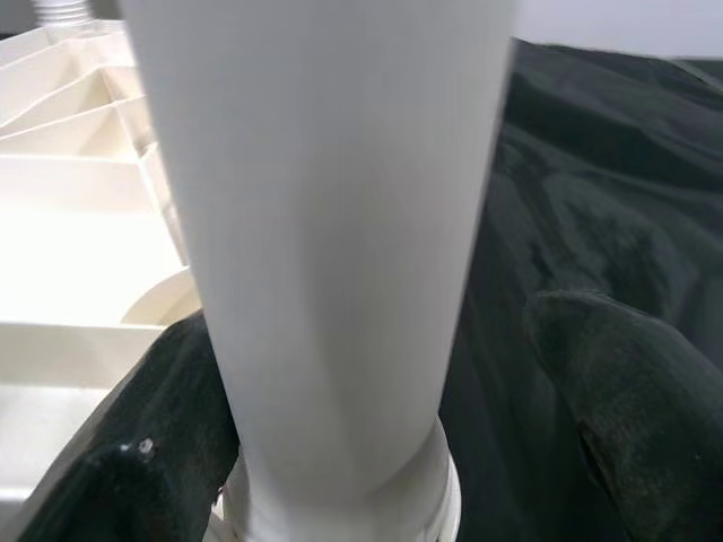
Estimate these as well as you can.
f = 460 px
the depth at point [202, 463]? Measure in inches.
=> Roughly 2.5 in from the viewpoint.
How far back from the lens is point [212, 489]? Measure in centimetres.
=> Approximately 6.5 cm.
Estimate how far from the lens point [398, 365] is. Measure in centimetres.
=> Close to 5.8 cm.
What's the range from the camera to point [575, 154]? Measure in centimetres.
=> 23.8 cm or so.
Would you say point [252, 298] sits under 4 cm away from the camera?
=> No.
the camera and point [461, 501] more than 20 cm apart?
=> No.
